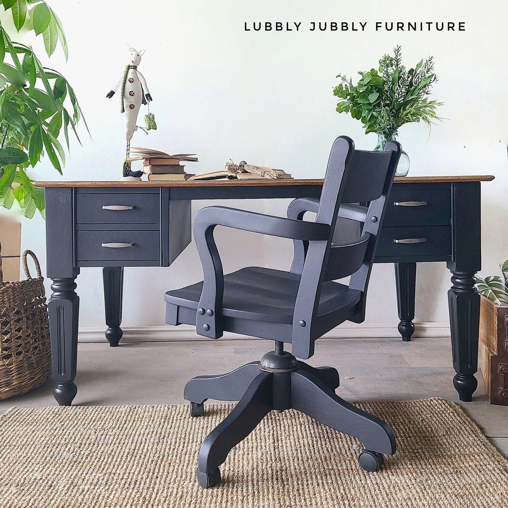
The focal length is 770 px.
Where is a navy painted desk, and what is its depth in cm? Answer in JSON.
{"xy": [168, 229], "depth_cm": 266.1}
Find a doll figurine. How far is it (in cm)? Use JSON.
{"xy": [131, 103], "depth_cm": 295.1}
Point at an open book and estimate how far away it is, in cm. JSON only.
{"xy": [159, 155], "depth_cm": 281.7}
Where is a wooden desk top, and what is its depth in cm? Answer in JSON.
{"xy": [229, 182], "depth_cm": 264.6}
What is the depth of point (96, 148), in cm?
343.1
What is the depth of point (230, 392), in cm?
252.9
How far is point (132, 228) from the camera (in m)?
2.659
